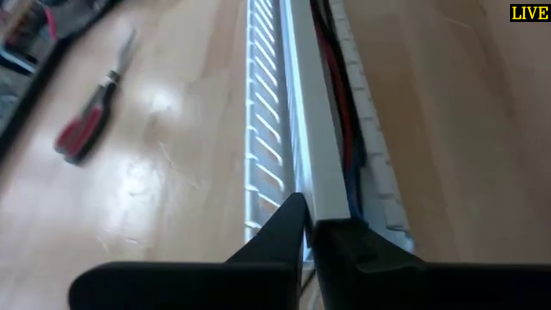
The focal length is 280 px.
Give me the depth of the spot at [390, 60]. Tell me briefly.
Maybe 158 mm.
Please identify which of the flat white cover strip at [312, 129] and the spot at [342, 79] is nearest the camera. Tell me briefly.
Looks like the flat white cover strip at [312, 129].
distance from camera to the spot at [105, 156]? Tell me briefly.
266 mm, roughly.
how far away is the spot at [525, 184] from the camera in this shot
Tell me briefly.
It's about 104 mm away.
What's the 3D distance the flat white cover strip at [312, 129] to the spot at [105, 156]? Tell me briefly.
Around 243 mm, point to point.
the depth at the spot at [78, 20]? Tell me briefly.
Close to 504 mm.
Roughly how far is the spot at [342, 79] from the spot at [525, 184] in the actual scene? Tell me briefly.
Around 83 mm, point to point.
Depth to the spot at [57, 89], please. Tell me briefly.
434 mm.
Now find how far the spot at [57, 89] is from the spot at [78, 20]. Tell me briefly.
Roughly 162 mm in a straight line.
